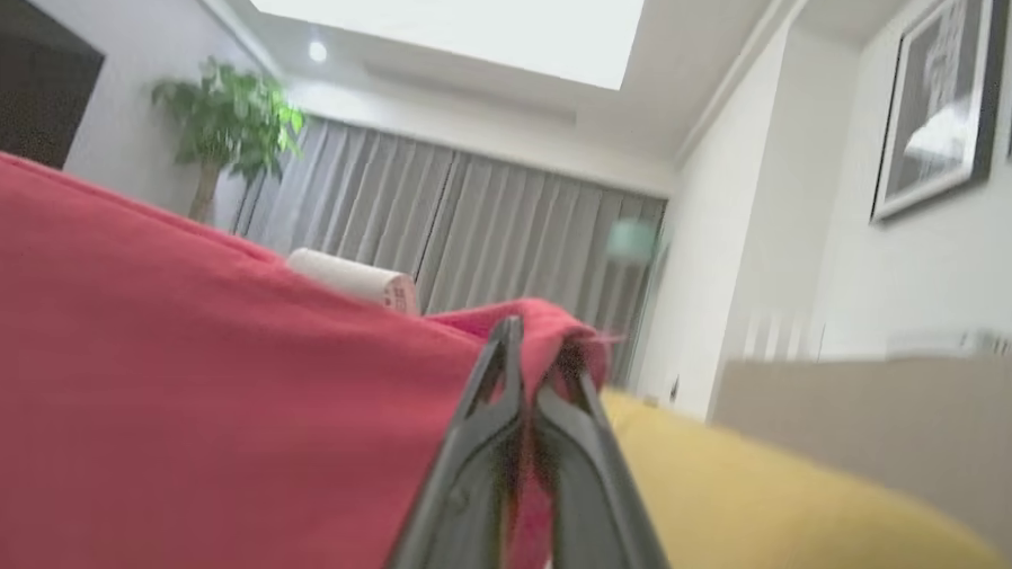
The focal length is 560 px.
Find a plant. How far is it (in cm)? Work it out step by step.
Location: (225, 122)
Endpoints: (202, 65), (254, 183)
Size in the image = sqrt((254 - 202)^2 + (183 - 65)^2) = 129 px
Actual size ≈ 71.9 cm
Distance from the camera = focal length * actual size / size in the image = 560 * 71.9 / 129 = 312.1 cm
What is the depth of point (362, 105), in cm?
405.2
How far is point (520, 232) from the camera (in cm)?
392.9
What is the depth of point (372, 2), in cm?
321.9
